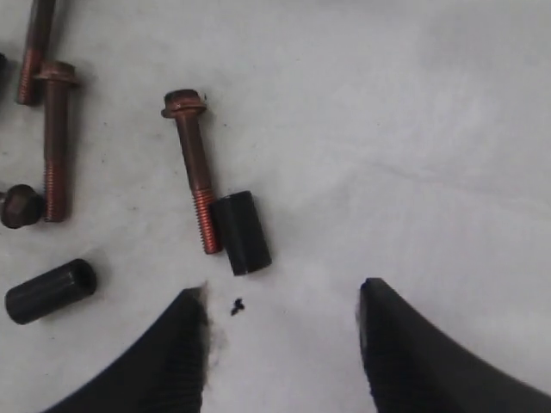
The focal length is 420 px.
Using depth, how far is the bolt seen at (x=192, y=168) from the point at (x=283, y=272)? 56 mm.
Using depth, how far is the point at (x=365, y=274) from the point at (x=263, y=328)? 47 mm.
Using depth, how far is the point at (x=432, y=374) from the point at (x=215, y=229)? 109 mm.
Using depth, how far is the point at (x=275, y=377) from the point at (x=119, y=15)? 161 mm.
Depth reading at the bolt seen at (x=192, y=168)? 165 mm.
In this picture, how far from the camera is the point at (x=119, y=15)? 173 mm.
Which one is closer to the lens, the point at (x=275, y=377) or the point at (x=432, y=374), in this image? The point at (x=432, y=374).
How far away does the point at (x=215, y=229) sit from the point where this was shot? 169 mm.
